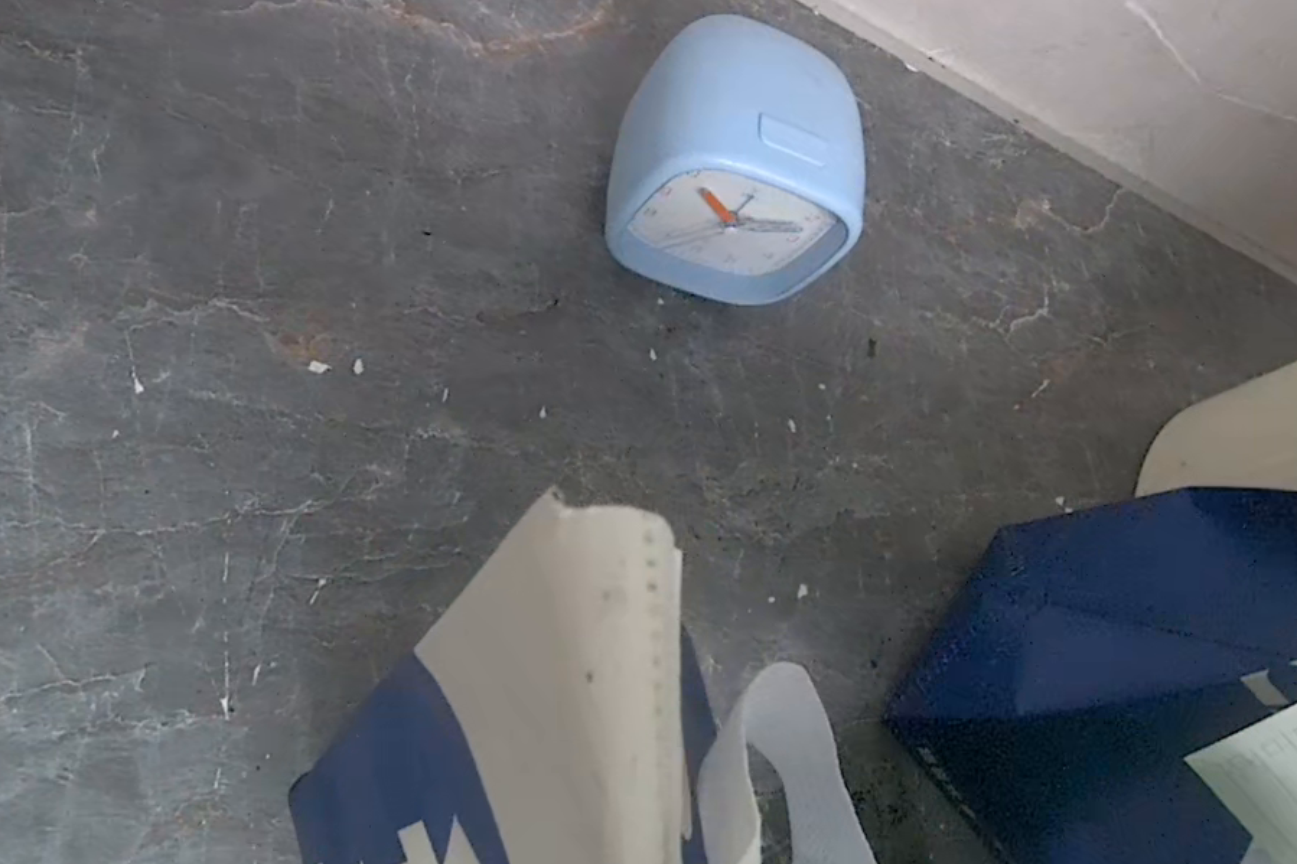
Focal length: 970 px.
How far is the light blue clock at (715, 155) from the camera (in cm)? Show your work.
True size ≈ 9.6 cm
Opposite edges: (619, 131), (863, 192)
Size in the image = sqrt((863 - 619)^2 + (192 - 131)^2) = 252 px
Distance = focal length * true size / size in the image = 970 * 9.6 / 252 = 37.0 cm
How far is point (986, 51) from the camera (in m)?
0.568
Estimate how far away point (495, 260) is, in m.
0.400
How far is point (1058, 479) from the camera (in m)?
0.502
